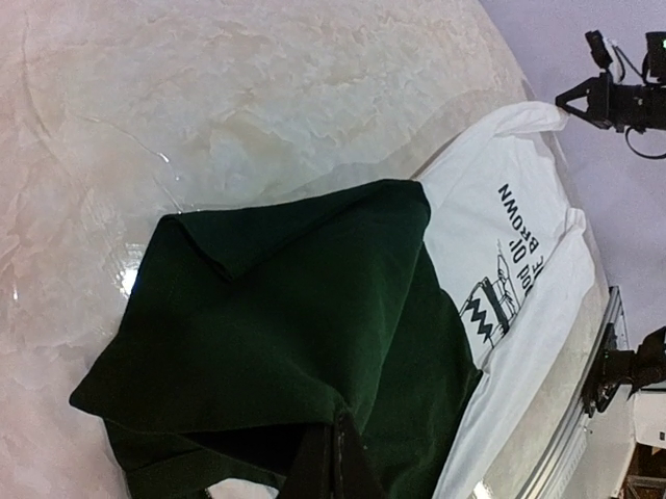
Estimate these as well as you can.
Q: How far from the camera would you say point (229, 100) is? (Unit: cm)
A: 23.5cm
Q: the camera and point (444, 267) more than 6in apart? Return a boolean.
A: true
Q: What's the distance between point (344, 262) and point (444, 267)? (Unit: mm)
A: 164mm
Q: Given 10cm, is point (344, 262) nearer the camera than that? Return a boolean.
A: false
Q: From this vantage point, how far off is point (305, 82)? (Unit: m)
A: 0.272m
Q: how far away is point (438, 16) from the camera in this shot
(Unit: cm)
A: 41.1cm
